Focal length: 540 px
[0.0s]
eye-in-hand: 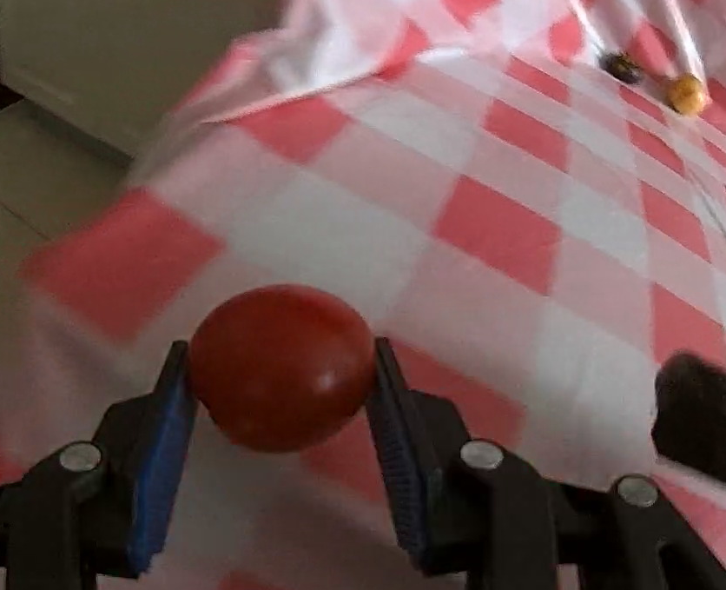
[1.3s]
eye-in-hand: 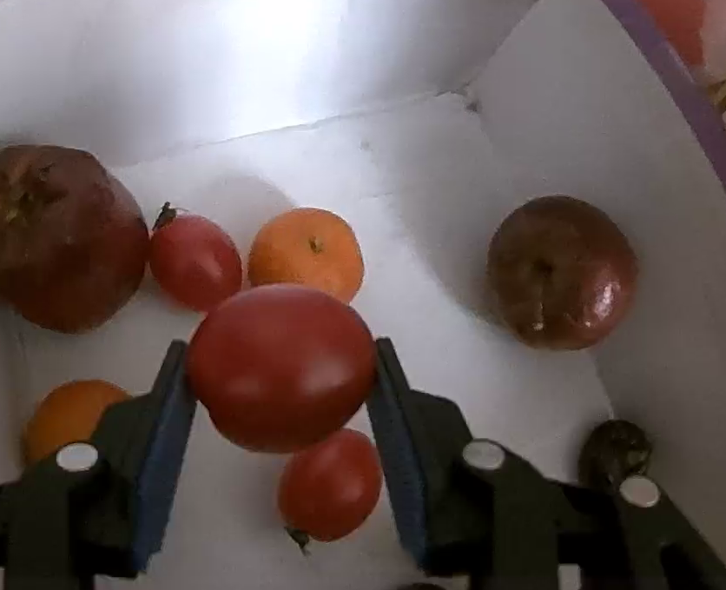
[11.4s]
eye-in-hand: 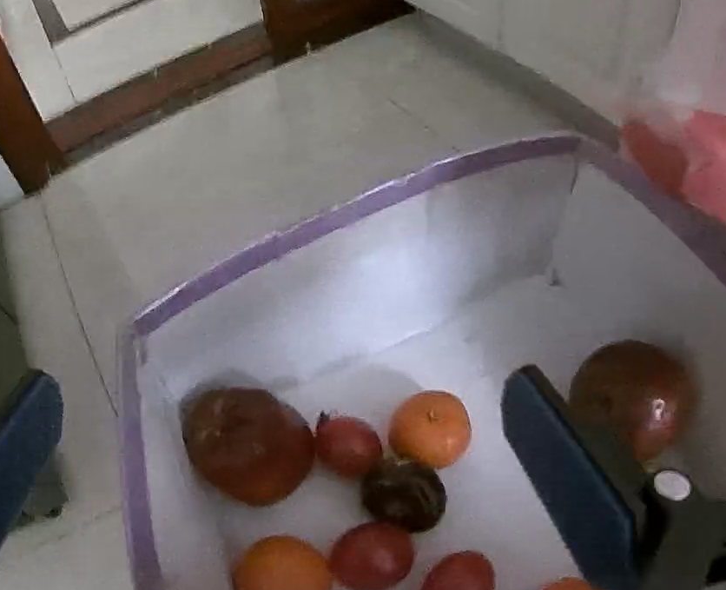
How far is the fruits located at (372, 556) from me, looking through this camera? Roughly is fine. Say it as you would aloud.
Twenty-two centimetres
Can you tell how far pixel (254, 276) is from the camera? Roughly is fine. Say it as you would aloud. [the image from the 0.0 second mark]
Seventeen centimetres
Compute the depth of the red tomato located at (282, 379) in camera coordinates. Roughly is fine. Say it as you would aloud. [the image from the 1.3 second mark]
Ten centimetres
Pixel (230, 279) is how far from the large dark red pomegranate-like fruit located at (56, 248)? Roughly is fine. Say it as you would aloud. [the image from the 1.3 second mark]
Six centimetres
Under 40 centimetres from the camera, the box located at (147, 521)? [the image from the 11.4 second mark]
Yes
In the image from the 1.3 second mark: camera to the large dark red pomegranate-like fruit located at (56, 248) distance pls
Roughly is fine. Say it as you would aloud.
Thirteen centimetres
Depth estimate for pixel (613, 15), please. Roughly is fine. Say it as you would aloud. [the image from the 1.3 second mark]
Seventeen centimetres
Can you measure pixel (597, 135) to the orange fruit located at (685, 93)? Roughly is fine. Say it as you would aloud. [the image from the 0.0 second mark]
Twenty-four centimetres
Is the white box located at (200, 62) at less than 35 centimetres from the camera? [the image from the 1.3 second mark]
Yes
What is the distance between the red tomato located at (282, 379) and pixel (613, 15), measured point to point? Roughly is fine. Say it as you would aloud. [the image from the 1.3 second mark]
Eighteen centimetres
